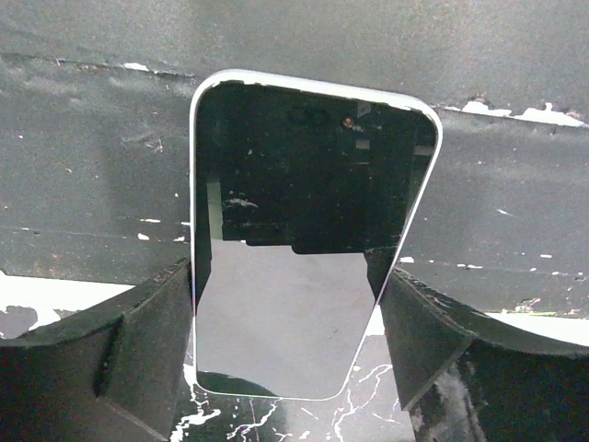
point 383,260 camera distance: 12.4 centimetres
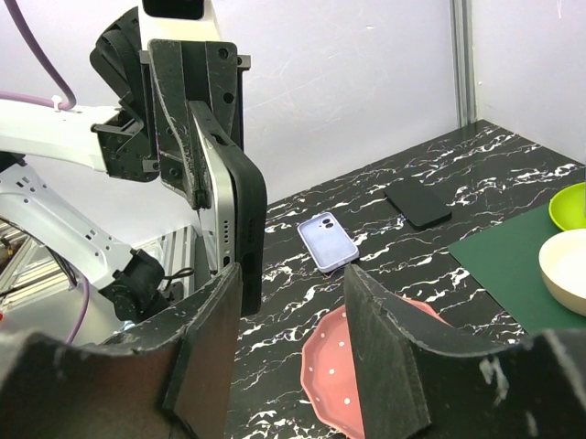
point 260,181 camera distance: 14.0 centimetres
